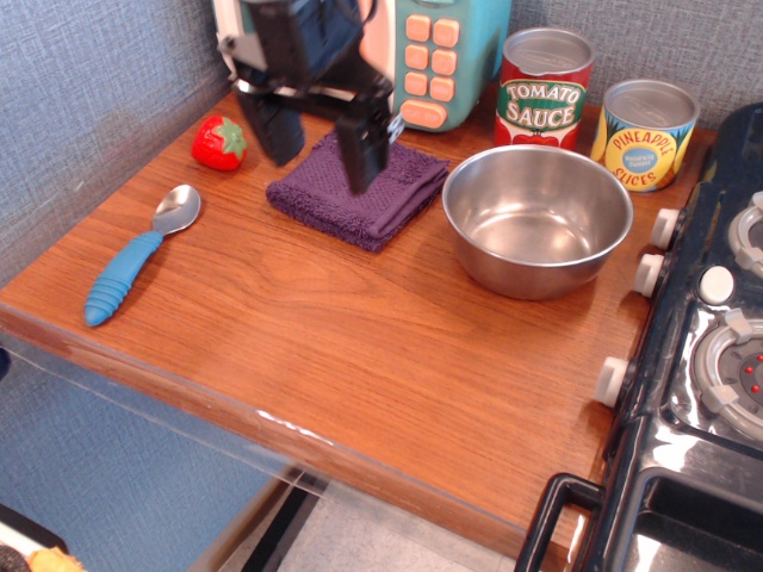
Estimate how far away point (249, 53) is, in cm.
35.7
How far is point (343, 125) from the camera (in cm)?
33.7
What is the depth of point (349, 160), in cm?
35.4
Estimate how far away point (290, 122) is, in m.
0.394
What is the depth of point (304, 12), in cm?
31.3
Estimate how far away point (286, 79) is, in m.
0.338
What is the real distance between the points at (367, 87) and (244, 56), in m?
0.072
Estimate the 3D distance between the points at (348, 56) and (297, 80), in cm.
2.7
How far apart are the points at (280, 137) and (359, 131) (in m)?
0.072
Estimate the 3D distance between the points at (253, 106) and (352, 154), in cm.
6.2
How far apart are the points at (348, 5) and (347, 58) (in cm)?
2.4
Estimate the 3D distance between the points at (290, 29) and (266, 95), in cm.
6.1
